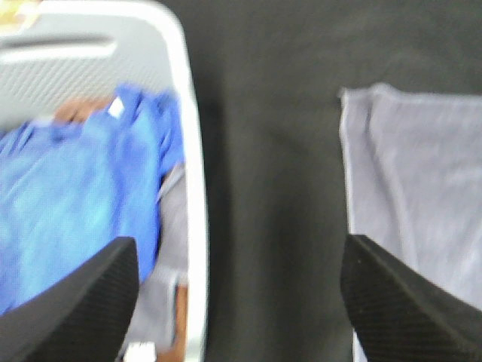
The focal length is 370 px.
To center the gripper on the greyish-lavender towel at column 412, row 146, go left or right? right
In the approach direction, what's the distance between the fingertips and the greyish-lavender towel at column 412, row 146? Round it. 14 in
